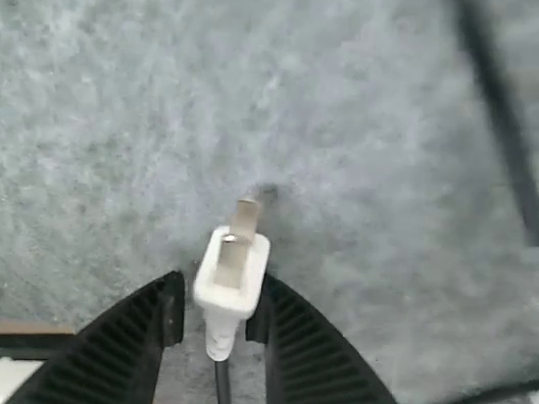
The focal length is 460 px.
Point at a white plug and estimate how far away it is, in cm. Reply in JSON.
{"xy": [234, 265], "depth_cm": 10.2}
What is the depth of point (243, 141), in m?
0.105
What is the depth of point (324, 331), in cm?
10.4
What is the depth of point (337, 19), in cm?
9.3
